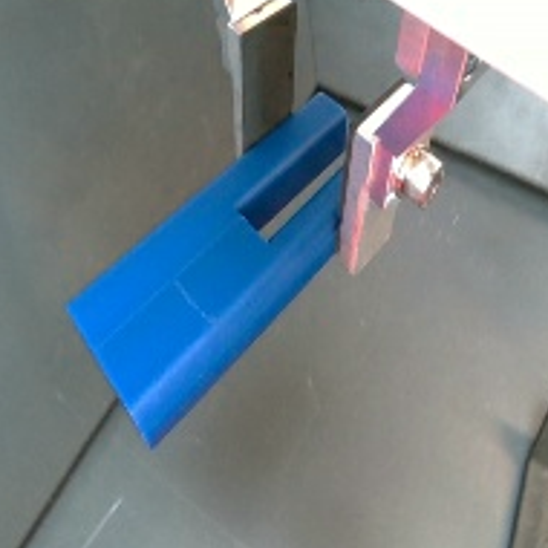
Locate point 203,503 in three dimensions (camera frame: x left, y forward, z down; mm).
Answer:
(37, 233, 89)

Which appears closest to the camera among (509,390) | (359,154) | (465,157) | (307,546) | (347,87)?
(359,154)

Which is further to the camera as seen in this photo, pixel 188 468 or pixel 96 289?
pixel 188 468

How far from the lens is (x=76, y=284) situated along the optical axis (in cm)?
24.1

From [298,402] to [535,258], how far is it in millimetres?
175

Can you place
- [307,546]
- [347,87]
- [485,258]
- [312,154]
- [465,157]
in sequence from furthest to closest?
1. [347,87]
2. [465,157]
3. [485,258]
4. [307,546]
5. [312,154]

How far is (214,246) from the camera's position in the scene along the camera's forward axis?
134 mm

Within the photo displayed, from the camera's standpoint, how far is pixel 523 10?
0.064m

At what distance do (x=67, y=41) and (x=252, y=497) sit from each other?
0.677 feet

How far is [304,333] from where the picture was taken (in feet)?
0.903

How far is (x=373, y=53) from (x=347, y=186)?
0.831 ft

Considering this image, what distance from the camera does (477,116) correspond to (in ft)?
1.055

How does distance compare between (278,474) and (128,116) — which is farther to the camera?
(128,116)

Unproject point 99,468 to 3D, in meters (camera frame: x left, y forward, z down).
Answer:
(0.094, 0.242, 0.079)

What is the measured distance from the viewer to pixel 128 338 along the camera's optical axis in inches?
4.67

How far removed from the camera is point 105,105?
0.834ft

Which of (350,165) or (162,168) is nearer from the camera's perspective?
(350,165)

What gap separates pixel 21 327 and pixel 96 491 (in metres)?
0.075

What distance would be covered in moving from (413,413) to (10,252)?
0.220 metres

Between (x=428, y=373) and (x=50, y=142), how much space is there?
228mm

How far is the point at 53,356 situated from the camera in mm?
232

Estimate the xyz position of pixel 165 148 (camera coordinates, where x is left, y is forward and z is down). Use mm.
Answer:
(66, 277, -57)

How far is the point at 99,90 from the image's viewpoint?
0.253m
